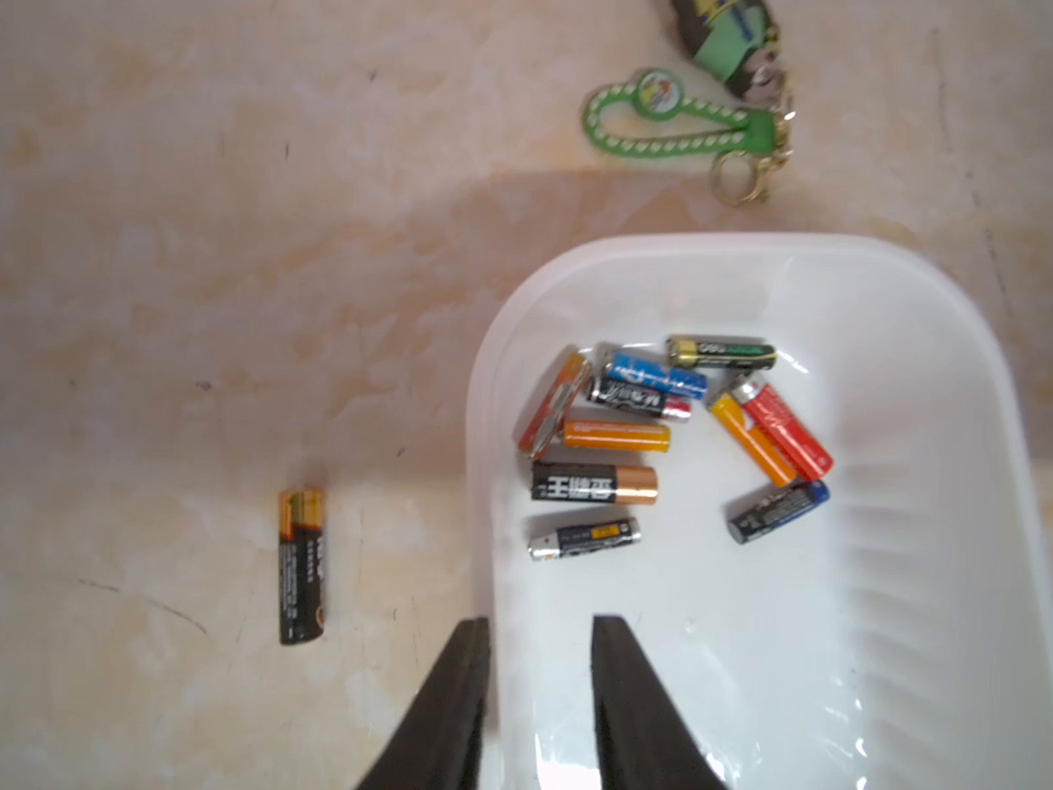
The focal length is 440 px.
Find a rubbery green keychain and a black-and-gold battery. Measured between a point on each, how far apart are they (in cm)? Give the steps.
Rubbery green keychain: at (752, 135), depth ≈ 20.2 cm
Black-and-gold battery: at (301, 547), depth ≈ 15.4 cm
Difference in the image plane ≈ 24.1 cm
Depth difference = 20.2 − 15.4 = 4.8 cm
Straight-line distance = √(difference in the image plane² + depth difference²) = √(24.1² + 4.8²) = 24.6 cm
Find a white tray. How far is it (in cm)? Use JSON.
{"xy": [853, 648], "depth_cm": 18.2}
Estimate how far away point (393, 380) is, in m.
0.177
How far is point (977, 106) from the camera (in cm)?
22.5
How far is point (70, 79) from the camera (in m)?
0.177
